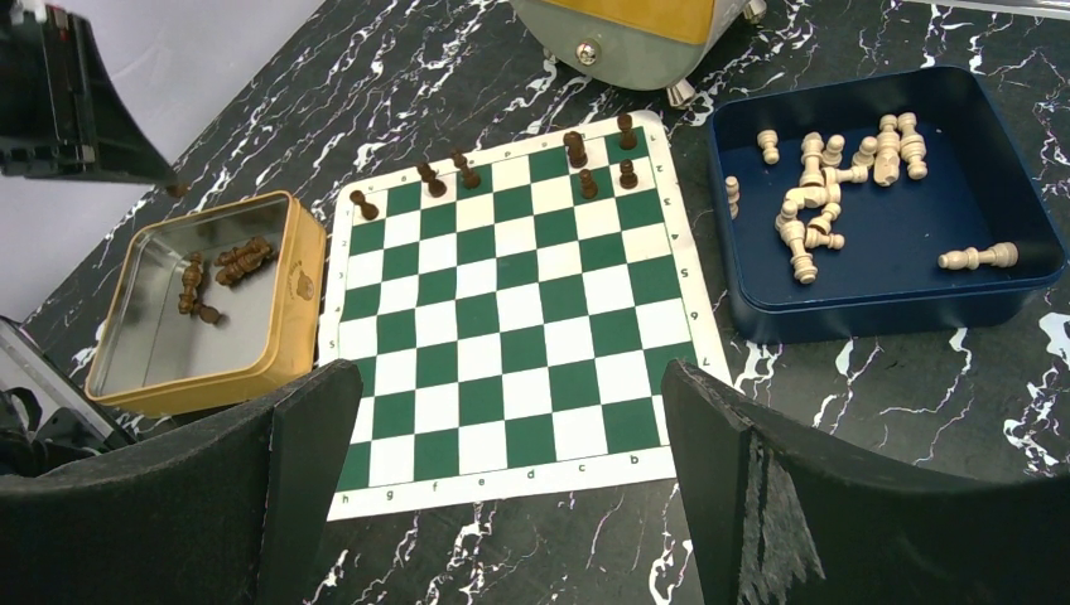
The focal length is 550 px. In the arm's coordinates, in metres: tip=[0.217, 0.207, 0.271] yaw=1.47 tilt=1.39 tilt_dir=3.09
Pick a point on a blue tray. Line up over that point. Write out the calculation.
Blue tray: at (893, 211)
Spot straight below the gripper: (625, 513)
Error right in the image ≈ 0.222 m
Error up in the image ≈ 0.202 m
Image right, in the arm's axes = (cos(yaw), sin(yaw)) = (cos(1.47), sin(1.47)) = (0.101, 0.995)
Image up, in the arm's axes = (-sin(yaw), cos(yaw)) = (-0.995, 0.101)
Move = error right × image right + error up × image up = 0.222 × (0.101, 0.995) + 0.202 × (-0.995, 0.101) = (-0.179, 0.241) m
Target = tip + move = (0.217, 0.207) + (-0.179, 0.241) = (0.038, 0.448) m
Distance to move = √((-0.179)² + 0.241²) = 0.300 m
Lined up before the move (within 0.02 m)? 0.300 ≥ 0.02, so no
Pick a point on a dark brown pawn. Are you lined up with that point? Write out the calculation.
Dark brown pawn: at (630, 179)
Spot straight below the gripper: (625, 513)
Error right in the image ≈ 0.032 m
Error up in the image ≈ 0.271 m
Image right, in the arm's axes = (cos(yaw), sin(yaw)) = (cos(1.47), sin(1.47)) = (0.101, 0.995)
Image up, in the arm's axes = (-sin(yaw), cos(yaw)) = (-0.995, 0.101)
Move = error right × image right + error up × image up = 0.032 × (0.101, 0.995) + 0.271 × (-0.995, 0.101) = (-0.266, 0.059) m
Target = tip + move = (0.217, 0.207) + (-0.266, 0.059) = (-0.049, 0.266) m
Distance to move = √((-0.266)² + 0.059²) = 0.272 m
Lined up (within 0.02 m)? 0.272 ≥ 0.02, so no
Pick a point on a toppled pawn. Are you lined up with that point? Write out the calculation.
Toppled pawn: at (435, 188)
Spot straight below the gripper: (625, 513)
Error right in the image ≈ -0.152 m
Error up in the image ≈ 0.303 m
Image right, in the arm's axes = (cos(yaw), sin(yaw)) = (cos(1.47), sin(1.47)) = (0.101, 0.995)
Image up, in the arm's axes = (-sin(yaw), cos(yaw)) = (-0.995, 0.101)
Move = error right × image right + error up × image up = -0.152 × (0.101, 0.995) + 0.303 × (-0.995, 0.101) = (-0.317, -0.121) m
Target = tip + move = (0.217, 0.207) + (-0.317, -0.121) = (-0.100, 0.086) m
Distance to move = √((-0.317)² + (-0.121)²) = 0.339 m
Lined up (within 0.02 m)? 0.339 ≥ 0.02, so no
